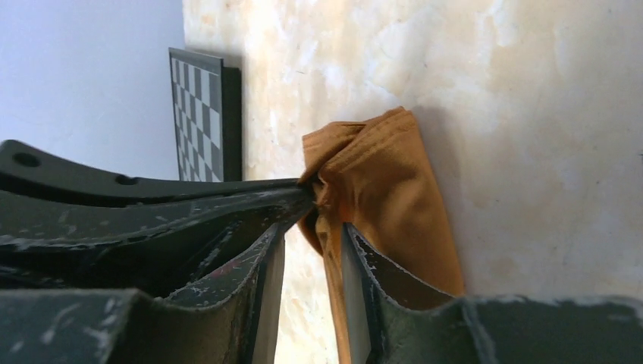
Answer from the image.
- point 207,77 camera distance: 334 mm
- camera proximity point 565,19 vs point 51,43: point 565,19
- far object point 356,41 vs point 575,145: point 356,41
